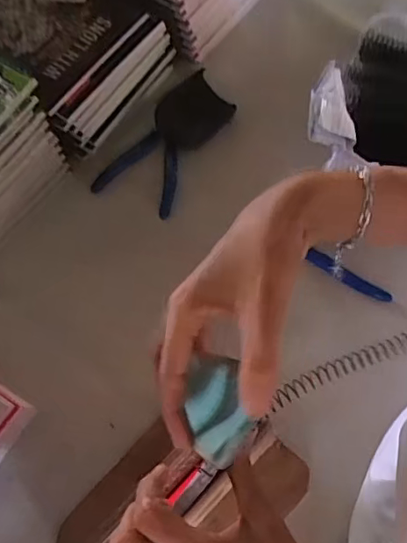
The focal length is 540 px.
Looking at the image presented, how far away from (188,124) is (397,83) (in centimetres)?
23.1

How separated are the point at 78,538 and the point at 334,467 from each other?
0.23 meters

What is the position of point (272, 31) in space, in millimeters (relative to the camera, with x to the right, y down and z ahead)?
(86, -276, 669)

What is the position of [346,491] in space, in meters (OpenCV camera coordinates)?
(0.130, 0.200, 0.454)

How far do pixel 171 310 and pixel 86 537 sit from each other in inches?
9.17

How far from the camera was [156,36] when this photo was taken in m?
0.58

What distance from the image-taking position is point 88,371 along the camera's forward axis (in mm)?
515

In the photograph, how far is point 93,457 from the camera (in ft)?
1.58

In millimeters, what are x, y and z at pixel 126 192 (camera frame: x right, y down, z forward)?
(-74, -75, 577)

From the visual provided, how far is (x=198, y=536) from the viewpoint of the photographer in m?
0.29

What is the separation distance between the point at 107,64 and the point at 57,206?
145 mm

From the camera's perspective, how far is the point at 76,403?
1.657ft

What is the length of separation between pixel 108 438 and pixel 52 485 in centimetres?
6.2

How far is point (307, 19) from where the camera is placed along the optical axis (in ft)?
2.17

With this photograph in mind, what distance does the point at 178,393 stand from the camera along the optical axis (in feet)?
1.04

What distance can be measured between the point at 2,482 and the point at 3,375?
96 millimetres

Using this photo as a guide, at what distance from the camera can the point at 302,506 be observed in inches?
17.67

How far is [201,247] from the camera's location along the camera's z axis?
55.5cm
